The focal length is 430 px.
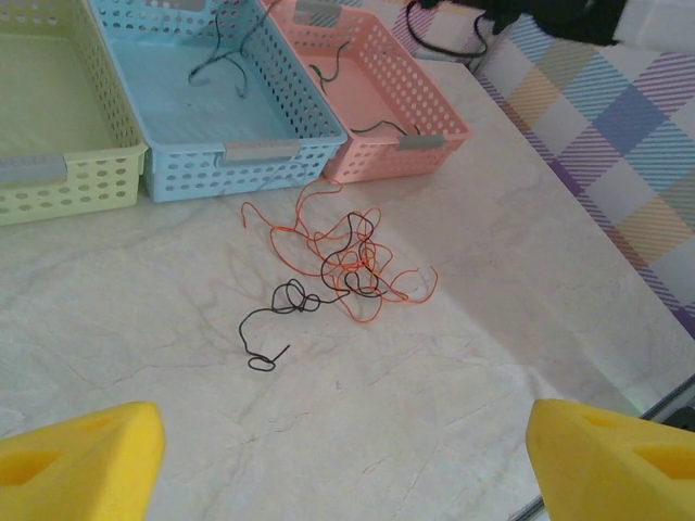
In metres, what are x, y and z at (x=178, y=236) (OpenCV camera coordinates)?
(-0.158, -0.025, 0.413)

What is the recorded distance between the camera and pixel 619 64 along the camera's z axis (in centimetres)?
73.4

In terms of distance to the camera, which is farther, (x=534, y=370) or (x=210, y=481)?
(x=534, y=370)

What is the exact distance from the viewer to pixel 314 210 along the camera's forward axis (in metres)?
0.50

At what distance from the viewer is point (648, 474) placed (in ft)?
0.20

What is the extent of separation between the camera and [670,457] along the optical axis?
7.1 cm

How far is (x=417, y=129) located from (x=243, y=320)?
0.42 metres

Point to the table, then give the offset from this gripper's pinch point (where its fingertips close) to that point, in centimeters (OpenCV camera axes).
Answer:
(488,358), offset (16.2, 7.2, 37.8)

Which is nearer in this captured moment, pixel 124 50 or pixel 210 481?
pixel 210 481

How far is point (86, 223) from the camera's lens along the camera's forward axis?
38.4 centimetres

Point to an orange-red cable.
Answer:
[373, 318]

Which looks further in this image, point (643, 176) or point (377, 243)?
point (643, 176)

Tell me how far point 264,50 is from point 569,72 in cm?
59.8

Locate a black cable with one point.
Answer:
(282, 299)

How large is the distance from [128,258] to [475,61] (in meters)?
0.86

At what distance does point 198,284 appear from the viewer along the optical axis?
0.39 meters

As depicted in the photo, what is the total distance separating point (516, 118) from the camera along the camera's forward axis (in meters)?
0.91

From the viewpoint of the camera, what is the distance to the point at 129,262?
379mm

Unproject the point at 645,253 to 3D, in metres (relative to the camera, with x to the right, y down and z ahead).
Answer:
(0.538, -0.015, 0.746)

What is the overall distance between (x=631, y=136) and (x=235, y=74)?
0.67 meters
